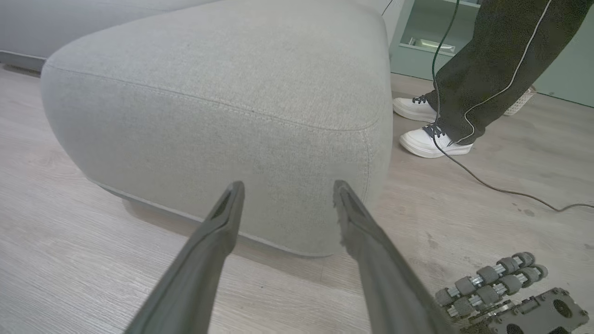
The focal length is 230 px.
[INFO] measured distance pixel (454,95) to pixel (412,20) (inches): 33.7
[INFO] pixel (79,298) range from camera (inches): 15.0
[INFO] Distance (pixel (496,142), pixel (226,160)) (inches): 44.7
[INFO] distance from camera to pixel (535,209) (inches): 25.6
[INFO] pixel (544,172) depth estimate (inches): 31.3
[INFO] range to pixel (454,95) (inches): 29.0
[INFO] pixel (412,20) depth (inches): 51.7
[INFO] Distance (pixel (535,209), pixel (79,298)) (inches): 45.4
